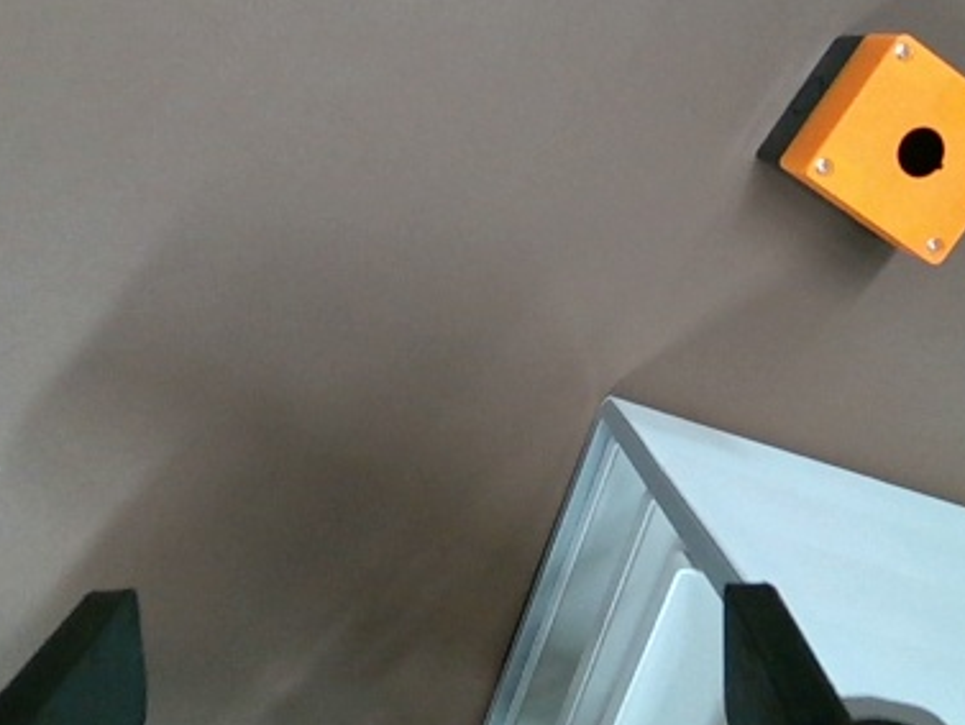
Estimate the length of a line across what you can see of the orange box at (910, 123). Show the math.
Actual span ≈ 7.4 cm
Endpoints: (849, 212), (950, 67)
Apparent span = √((950 − 849)² + (212 − 67)²) = 177 px
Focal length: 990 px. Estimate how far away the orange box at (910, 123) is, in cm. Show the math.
Distance = focal length × actual span / apparent span = 990 × 7.4 / 177 = 41.4 cm
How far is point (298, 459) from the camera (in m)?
0.49
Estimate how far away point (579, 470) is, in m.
0.50
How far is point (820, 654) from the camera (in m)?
0.27
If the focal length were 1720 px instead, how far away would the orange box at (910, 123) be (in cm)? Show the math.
Distance = focal length × actual span / apparent span = 1720 × 7.4 / 177 = 71.9 cm
